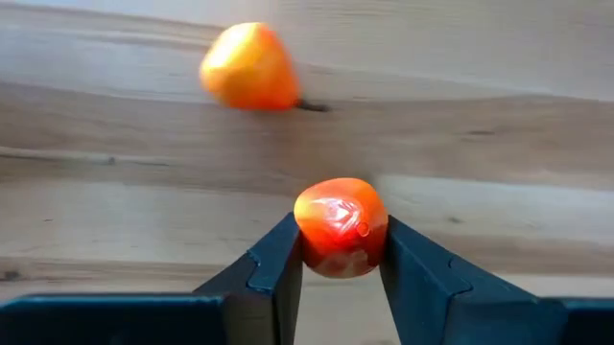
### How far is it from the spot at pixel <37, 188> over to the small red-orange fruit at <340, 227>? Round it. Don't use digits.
Twelve centimetres

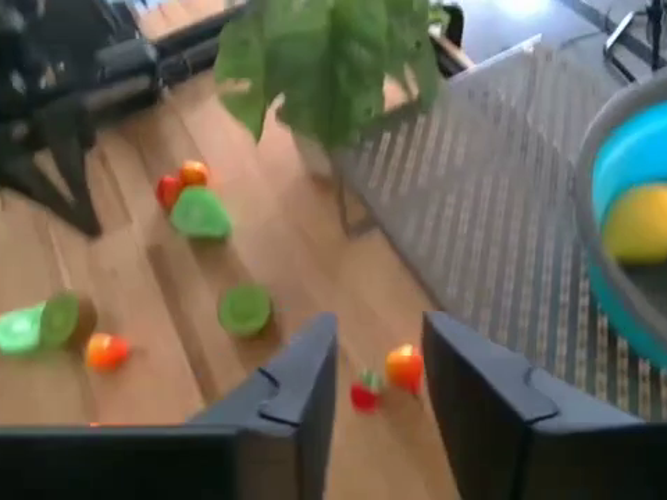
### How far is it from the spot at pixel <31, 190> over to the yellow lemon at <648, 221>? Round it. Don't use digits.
Thirty-six centimetres

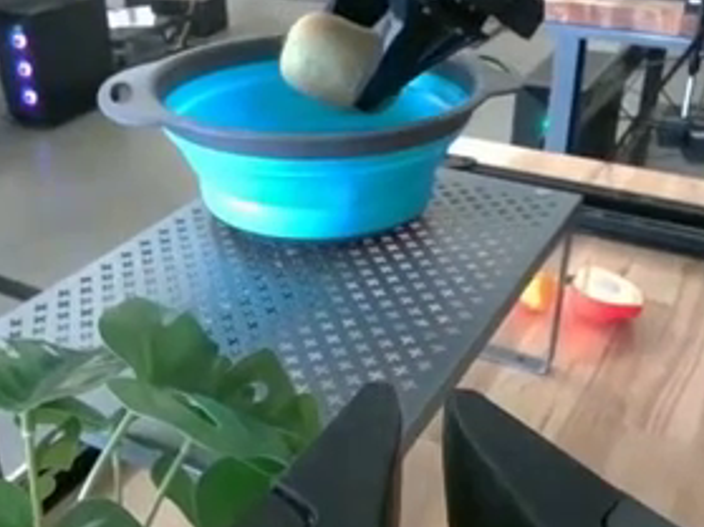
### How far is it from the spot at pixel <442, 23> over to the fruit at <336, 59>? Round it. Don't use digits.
Six centimetres

